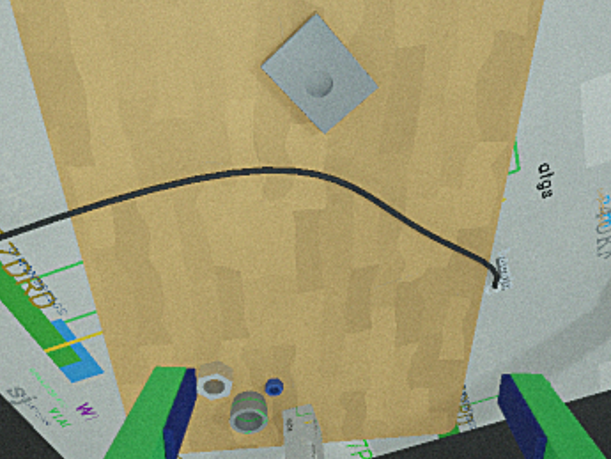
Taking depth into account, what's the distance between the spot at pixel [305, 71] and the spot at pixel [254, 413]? 36 centimetres
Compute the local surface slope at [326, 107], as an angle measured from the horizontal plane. 1 deg
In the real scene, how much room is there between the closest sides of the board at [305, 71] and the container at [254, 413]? 28 centimetres
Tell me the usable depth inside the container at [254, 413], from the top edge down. 2 centimetres
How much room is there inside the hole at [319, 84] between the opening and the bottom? 1 centimetre
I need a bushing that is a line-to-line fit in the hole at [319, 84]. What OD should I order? 2 centimetres
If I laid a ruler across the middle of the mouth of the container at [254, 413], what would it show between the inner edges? 3 centimetres
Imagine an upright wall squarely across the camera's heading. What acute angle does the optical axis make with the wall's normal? 58 deg
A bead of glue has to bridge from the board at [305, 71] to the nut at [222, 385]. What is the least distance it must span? 25 centimetres
